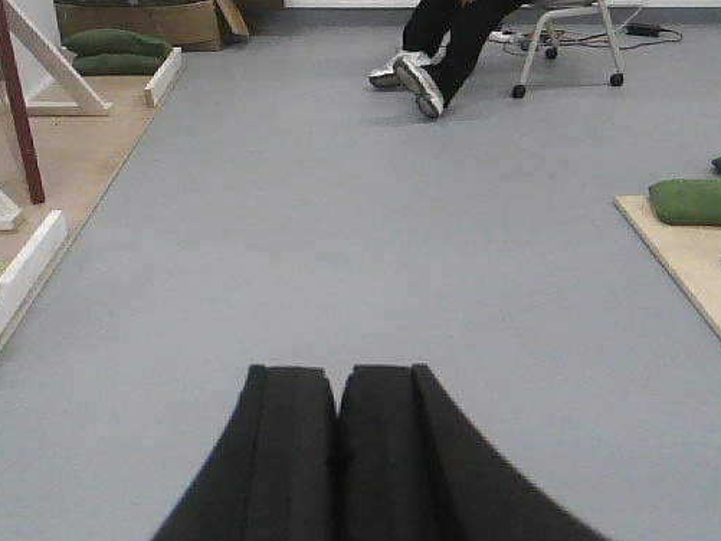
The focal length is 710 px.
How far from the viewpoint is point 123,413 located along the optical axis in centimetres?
139.5

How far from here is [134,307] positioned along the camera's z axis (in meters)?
1.70

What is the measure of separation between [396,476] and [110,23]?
12.880 feet

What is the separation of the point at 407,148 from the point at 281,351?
1.24 m

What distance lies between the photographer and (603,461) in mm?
1322

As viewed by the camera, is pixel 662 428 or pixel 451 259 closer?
pixel 662 428

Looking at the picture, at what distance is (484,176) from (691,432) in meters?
1.19

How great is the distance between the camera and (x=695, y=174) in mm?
2411

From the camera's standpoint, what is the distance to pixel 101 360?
1.53 m

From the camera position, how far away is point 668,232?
201.8 cm

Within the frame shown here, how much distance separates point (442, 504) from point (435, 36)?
3186mm

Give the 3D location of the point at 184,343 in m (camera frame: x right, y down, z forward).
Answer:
(-0.391, 0.162, 1.587)

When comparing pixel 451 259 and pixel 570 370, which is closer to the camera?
pixel 570 370

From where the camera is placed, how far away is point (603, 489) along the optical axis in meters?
1.27

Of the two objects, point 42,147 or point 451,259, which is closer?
point 451,259

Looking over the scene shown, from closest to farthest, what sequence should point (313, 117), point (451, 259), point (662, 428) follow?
point (662, 428)
point (451, 259)
point (313, 117)

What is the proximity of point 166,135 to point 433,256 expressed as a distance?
1.27m

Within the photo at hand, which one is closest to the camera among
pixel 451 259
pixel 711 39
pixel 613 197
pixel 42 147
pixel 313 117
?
pixel 451 259

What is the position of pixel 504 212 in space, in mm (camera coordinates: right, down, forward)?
(435, -178, 2166)

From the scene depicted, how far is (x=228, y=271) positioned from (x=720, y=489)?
3.869 ft

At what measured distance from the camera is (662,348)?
5.271ft

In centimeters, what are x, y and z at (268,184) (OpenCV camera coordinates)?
(-30.1, -28.0, 229.8)

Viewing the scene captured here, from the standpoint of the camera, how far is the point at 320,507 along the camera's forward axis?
0.332 ft
